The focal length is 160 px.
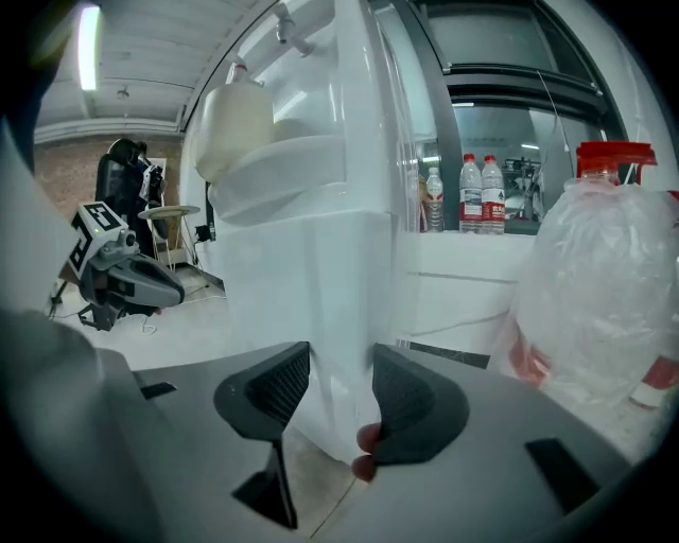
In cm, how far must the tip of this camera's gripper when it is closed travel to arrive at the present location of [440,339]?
38.3

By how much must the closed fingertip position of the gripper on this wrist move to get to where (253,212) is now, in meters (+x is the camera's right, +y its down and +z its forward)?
(-0.084, -0.108, 0.043)

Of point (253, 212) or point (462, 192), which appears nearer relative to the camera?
point (253, 212)

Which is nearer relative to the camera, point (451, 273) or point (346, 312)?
point (346, 312)

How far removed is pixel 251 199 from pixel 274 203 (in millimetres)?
27

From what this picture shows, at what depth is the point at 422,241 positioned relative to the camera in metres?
0.349

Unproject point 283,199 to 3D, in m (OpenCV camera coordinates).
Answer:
(-0.051, -0.059, 0.134)

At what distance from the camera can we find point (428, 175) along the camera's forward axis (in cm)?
51.3

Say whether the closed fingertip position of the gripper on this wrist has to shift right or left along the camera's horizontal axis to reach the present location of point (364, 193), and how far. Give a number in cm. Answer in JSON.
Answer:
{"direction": "right", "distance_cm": 2.4}

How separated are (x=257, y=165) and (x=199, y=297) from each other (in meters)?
1.324

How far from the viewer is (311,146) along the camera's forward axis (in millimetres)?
110

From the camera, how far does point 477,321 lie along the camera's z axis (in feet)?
0.973

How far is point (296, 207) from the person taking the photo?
13.2cm

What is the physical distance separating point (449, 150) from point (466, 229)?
33.3 centimetres

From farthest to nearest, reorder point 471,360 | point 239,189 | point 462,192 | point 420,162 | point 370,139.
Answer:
1. point 420,162
2. point 462,192
3. point 471,360
4. point 239,189
5. point 370,139

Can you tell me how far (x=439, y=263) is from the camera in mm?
332

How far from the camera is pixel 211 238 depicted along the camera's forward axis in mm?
1784

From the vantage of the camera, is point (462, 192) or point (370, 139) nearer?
point (370, 139)

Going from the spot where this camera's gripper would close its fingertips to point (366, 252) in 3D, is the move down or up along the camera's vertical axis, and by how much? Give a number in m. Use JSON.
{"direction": "up", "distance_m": 0.061}

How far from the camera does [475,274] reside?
291mm

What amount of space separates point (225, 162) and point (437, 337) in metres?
0.510

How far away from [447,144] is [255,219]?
0.686 metres

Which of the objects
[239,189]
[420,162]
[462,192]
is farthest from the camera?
[420,162]

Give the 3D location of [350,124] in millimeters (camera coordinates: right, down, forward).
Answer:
(8, -113, 104)

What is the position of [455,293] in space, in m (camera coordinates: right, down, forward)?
(0.264, 0.064, 0.320)

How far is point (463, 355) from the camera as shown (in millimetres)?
311

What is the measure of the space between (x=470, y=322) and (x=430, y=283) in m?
0.140
